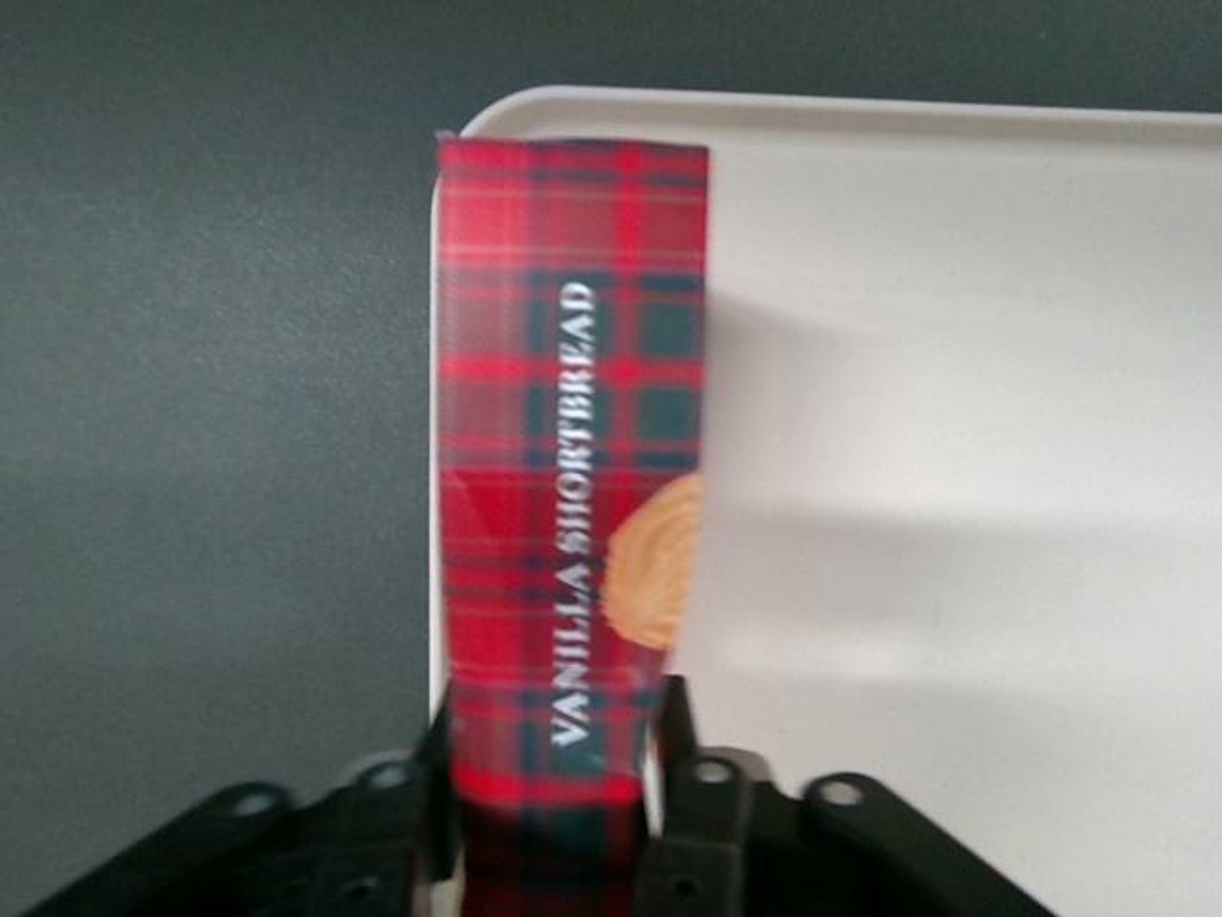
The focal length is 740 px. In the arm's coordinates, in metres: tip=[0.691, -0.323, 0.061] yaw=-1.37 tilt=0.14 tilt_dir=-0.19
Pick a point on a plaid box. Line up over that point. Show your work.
Plaid box: pixel (569, 239)
Spot straight below the gripper: (561, 705)
Offset right in the picture ~ 0.003 m
Offset up in the picture ~ 0.087 m
Picture right, in the arm's axes = (cos(yaw), sin(yaw)) = (cos(-1.37), sin(-1.37)) = (0.199, -0.980)
Picture up, in the arm's axes = (-sin(yaw), cos(yaw)) = (0.980, 0.199)
Move = offset right * picture right + offset up * picture up = 0.003 * (0.199, -0.980) + 0.087 * (0.980, 0.199) = (0.086, 0.014) m
Goal = tip + move = (0.691, -0.323) + (0.086, 0.014) = (0.777, -0.309) m
Length of the move = sqrt(0.086**2 + 0.014**2) = 0.087 m
Lined up before moving (within 0.02 m)? 0.087 >= 0.02, so no
